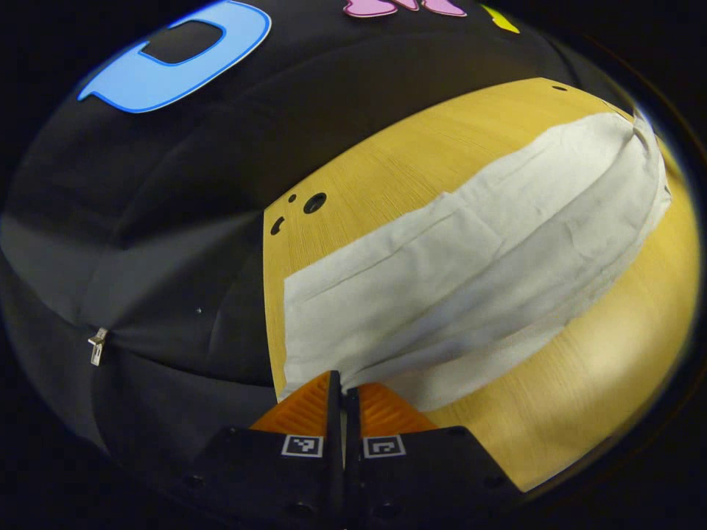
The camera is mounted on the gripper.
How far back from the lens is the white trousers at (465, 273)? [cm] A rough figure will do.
Somewhere near 20 cm.
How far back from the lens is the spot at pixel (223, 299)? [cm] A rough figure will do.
Somewhere near 49 cm.
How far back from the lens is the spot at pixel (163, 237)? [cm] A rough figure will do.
Somewhere near 41 cm.
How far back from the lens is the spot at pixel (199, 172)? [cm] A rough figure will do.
Somewhere near 39 cm.
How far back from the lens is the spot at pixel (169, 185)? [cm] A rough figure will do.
Somewhere near 36 cm.
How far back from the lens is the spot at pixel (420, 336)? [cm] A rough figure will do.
Somewhere near 18 cm.
